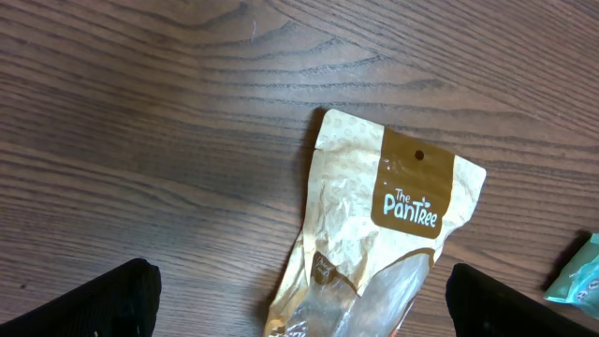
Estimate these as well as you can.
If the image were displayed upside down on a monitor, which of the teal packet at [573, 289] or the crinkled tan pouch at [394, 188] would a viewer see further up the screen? The teal packet.
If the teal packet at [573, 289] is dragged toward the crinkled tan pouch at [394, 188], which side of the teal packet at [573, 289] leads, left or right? Left.
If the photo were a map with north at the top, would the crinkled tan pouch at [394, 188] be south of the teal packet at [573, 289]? No.
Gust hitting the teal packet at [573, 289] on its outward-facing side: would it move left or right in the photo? Left.
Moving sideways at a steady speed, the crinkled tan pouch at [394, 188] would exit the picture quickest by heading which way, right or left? Right.
